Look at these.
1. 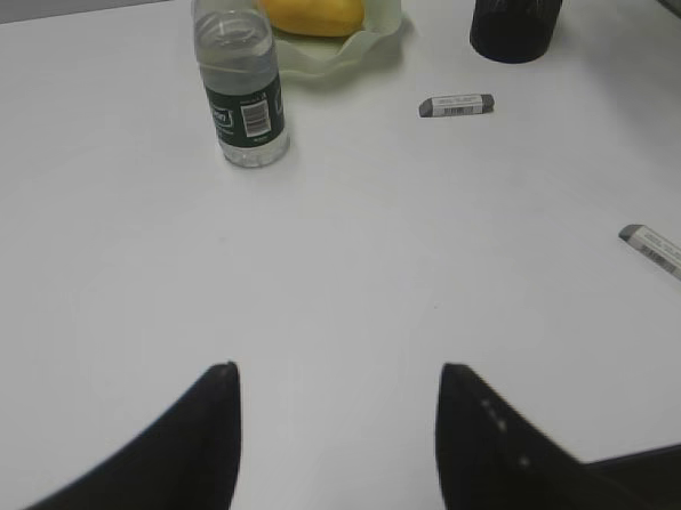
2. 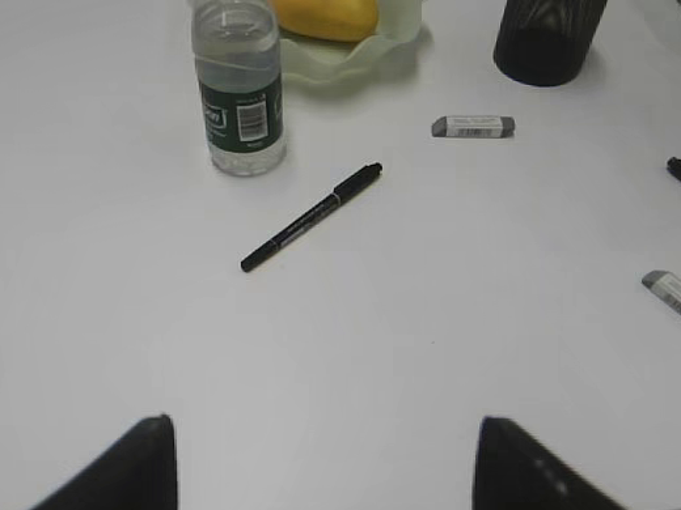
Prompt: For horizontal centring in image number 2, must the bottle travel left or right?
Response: right

